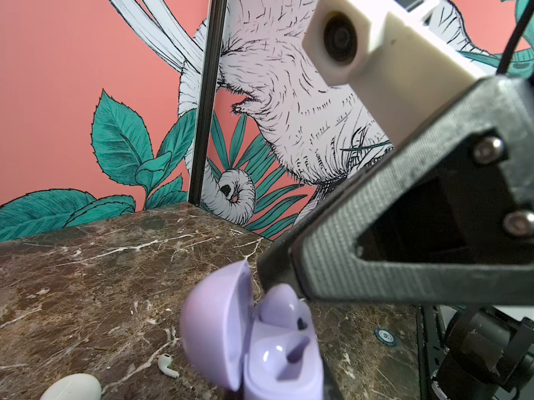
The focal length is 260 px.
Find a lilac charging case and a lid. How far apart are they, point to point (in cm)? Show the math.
Lilac charging case: pixel (255, 346), depth ≈ 6.9 cm
Lid: pixel (220, 303), depth ≈ 6.7 cm
Gap across the image ≈ 1.5 cm
Depth gap = 6.9 - 6.7 = 0.2 cm
Total distance = sqrt(gap across the image^2 + depth gap^2) = sqrt(1.5^2 + 0.2^2) = 1.5 cm
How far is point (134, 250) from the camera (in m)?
0.53
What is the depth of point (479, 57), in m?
0.53
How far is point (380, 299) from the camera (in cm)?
6.7
